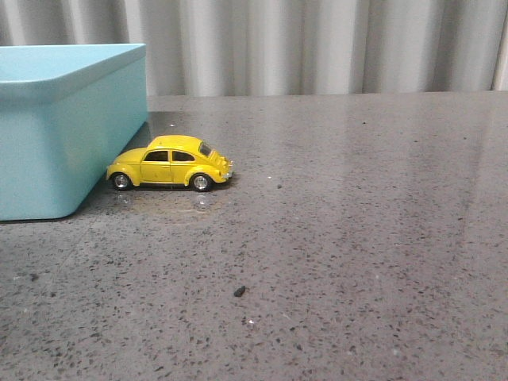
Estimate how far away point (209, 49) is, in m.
0.69
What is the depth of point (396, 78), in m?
0.74
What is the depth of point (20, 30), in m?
0.69
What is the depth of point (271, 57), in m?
0.70
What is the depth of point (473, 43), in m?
0.70
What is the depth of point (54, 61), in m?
0.53
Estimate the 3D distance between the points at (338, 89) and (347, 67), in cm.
4.0
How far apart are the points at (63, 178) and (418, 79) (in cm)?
64.8
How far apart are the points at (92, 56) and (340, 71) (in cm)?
41.8
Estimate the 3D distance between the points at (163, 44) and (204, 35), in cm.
9.4
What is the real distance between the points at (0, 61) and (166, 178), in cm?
37.2
